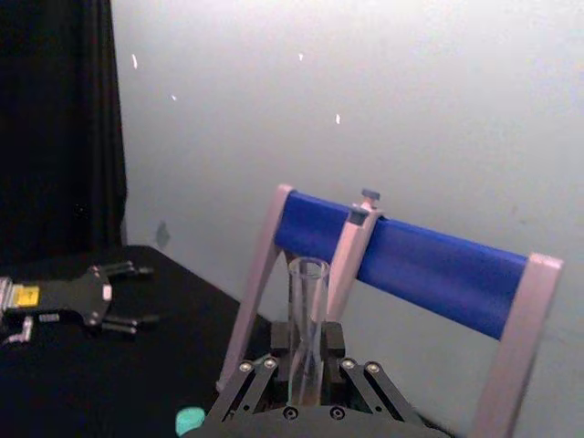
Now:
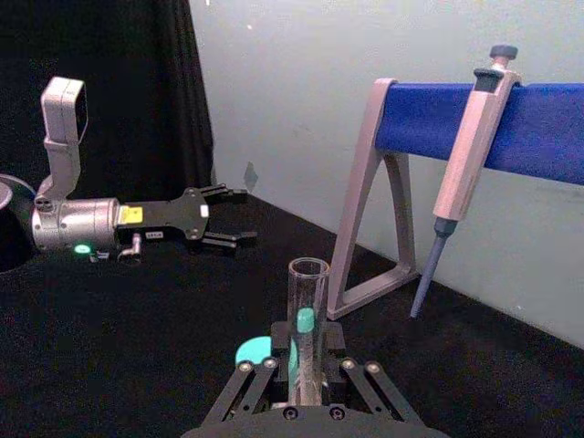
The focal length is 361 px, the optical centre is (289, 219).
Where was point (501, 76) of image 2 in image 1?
[367, 214]
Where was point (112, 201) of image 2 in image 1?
[5, 280]
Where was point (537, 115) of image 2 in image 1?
[392, 245]
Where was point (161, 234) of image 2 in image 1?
[56, 317]
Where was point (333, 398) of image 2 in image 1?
on the gripper
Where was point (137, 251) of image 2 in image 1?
[27, 337]
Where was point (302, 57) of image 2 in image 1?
[221, 137]
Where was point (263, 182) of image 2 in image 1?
[175, 244]
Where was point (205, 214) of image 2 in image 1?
[108, 296]
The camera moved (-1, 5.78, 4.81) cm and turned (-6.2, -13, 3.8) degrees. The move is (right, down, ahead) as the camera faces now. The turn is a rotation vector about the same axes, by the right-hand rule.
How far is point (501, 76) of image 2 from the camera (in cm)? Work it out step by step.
Match in image 1: (367, 214)
Lens distortion: small
Corrected for the turn = (367, 214) rotated by (6.2, 13, -3.8) degrees = (458, 164)
Shift in y = 164 - 76 = 88 px
Pixels from centre = 164 - 219 = -55 px
Depth = (focal length * move down - pixels from centre * move ahead) / shift = (361 * 5.78 - (-55) * 4.81) / 88 = (2086.58 - (-264.55)) / 88 = 2351.13 / 88 = 26.7 cm
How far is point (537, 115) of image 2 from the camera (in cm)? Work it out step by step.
Match in image 1: (392, 245)
Lens distortion: small
Corrected for the turn = (392, 245) rotated by (6.2, 13, -3.8) degrees = (489, 196)
Shift in y = 196 - 115 = 81 px
Pixels from centre = 196 - 219 = -23 px
Depth = (focal length * move down - pixels from centre * move ahead) / shift = (361 * 5.78 - (-23) * 4.81) / 81 = (2086.58 - (-110.63)) / 81 = 2197.21 / 81 = 27.1 cm
